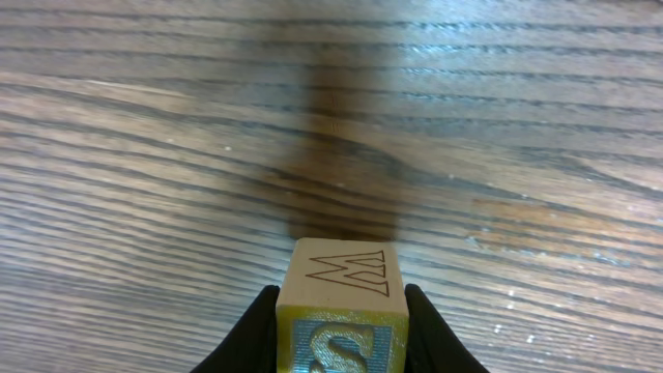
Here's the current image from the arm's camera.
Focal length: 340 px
distance from camera to pixel x=159, y=65 - 0.101 metres.
distance camera to pixel x=638, y=73 - 0.094 metres.
farther from viewpoint pixel x=67, y=261 vs pixel x=372, y=125 - Pixel x=67, y=261.
estimated depth of pixel x=456, y=344 - 0.063 metres.
